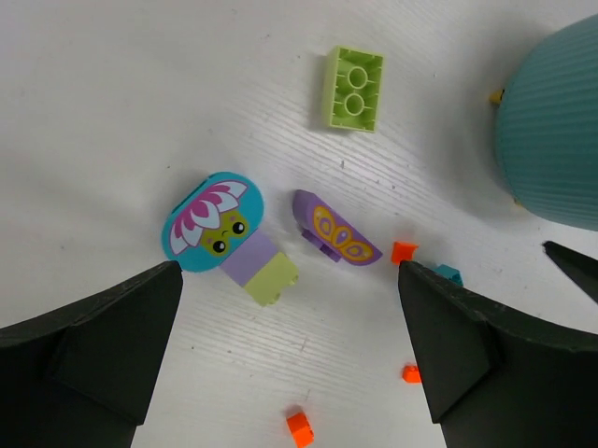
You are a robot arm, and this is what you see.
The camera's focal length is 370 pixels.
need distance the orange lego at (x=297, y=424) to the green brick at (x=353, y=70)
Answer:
24.9 centimeters
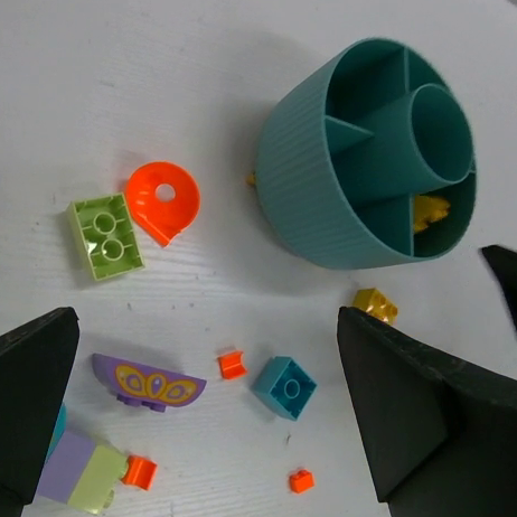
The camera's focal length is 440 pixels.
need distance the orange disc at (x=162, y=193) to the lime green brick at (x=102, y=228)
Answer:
4.7 centimeters
